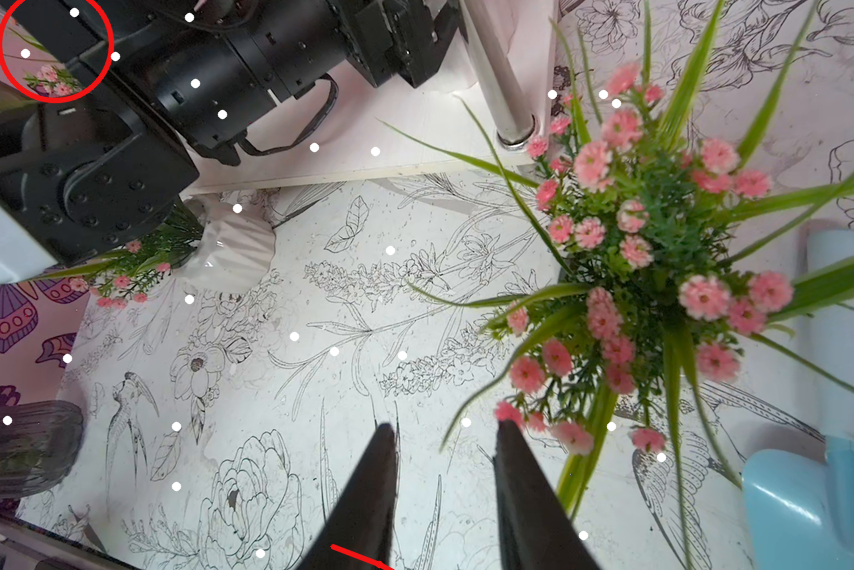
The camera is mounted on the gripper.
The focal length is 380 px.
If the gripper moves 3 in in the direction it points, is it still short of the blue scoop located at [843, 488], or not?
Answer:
no
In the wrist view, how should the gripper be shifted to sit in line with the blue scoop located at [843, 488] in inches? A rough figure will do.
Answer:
7 in to the right and 3 in down
